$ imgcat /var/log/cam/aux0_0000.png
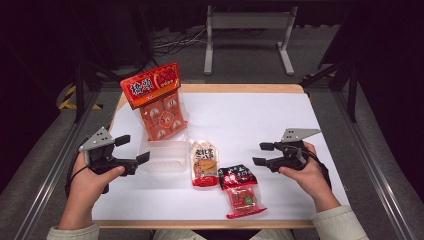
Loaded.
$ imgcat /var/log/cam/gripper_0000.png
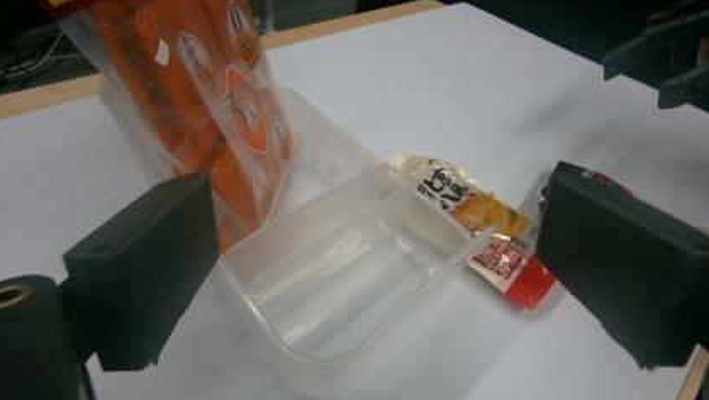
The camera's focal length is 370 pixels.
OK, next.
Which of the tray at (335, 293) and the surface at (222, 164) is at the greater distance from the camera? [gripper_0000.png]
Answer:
the tray at (335, 293)
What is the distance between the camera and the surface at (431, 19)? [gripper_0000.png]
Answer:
603 mm
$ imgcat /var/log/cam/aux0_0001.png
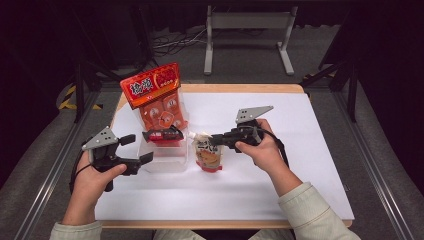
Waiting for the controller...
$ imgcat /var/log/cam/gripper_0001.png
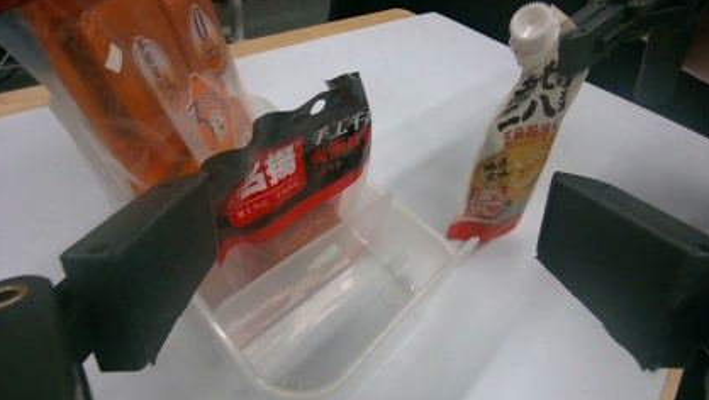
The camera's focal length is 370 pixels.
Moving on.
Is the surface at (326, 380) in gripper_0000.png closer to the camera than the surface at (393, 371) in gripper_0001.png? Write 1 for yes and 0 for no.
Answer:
1
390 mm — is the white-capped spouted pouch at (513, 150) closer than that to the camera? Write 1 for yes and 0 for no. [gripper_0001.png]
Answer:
1
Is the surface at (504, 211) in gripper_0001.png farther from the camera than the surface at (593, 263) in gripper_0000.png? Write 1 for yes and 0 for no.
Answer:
1
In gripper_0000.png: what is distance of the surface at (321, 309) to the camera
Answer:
245 mm
